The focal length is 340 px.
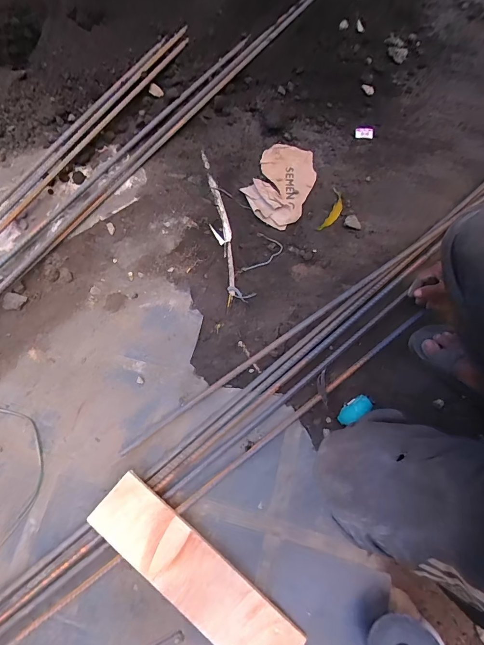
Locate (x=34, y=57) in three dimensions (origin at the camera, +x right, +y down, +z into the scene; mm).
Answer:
(-484, -619, 789)

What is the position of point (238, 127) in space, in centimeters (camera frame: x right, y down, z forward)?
(-0.9, -48.4, 83.7)

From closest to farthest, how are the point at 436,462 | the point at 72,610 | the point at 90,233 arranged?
the point at 436,462
the point at 72,610
the point at 90,233

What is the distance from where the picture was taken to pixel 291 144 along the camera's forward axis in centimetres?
83.8

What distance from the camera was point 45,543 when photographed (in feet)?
2.073

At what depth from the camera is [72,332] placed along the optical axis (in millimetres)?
734

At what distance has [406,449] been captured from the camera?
0.330 m

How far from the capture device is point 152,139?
2.582 ft

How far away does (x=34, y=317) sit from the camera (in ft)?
2.429

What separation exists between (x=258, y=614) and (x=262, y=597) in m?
0.025

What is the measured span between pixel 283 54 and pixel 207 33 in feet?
0.640

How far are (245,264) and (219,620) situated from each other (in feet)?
2.142

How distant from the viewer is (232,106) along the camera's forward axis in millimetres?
829

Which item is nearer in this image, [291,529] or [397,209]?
[291,529]

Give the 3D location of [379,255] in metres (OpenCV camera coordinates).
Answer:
(0.316, -0.154, 0.777)

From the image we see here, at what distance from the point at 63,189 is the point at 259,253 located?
1.570 feet

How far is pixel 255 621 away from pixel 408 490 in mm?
436

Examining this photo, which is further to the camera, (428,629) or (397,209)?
(397,209)

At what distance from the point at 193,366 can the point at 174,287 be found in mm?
181

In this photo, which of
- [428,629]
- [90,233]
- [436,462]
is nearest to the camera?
[436,462]

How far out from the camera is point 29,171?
780mm

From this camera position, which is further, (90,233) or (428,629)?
(90,233)

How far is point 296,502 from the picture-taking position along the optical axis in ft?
2.069
